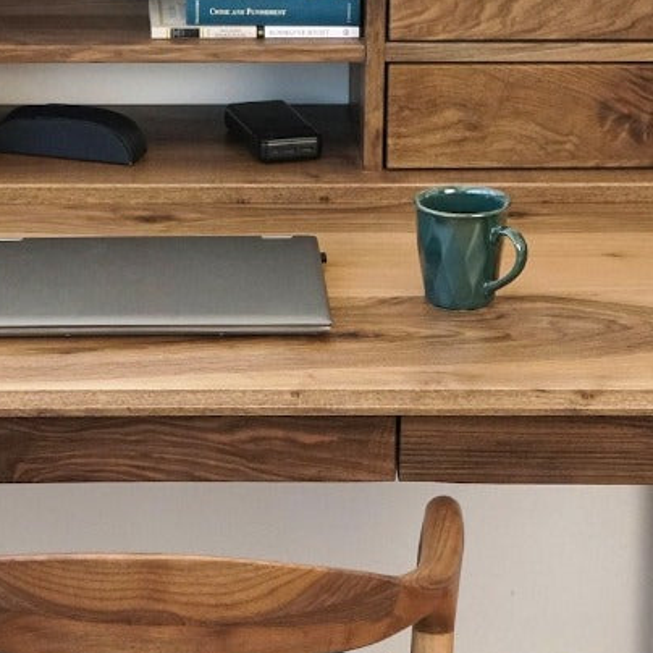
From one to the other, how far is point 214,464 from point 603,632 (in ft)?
3.18

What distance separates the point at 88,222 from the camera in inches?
89.7

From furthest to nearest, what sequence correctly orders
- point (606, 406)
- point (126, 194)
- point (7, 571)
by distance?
1. point (126, 194)
2. point (606, 406)
3. point (7, 571)

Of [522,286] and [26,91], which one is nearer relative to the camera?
[522,286]

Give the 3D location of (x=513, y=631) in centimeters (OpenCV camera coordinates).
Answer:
(22, 36, 279)

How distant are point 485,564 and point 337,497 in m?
0.20

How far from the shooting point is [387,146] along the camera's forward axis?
2366mm

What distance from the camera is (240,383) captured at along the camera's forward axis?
6.29ft

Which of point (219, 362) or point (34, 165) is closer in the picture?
point (219, 362)

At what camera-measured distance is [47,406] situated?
188 centimetres

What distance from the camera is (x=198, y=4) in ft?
7.63

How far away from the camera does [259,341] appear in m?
2.00

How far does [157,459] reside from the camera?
6.43 feet

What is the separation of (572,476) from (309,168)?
54 cm

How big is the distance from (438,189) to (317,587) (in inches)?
24.8

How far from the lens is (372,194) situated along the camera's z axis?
92.2 inches

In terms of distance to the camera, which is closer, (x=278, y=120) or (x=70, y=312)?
(x=70, y=312)

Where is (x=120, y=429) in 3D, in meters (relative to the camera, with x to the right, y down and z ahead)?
(-0.17, 0.08, 1.95)

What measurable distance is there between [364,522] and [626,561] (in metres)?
0.31

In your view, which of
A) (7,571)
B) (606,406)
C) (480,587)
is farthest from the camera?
(480,587)

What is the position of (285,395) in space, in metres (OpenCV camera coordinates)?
(-0.03, 0.06, 1.90)

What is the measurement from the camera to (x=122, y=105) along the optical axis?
2.56 m

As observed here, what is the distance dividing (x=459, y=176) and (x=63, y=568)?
958 mm
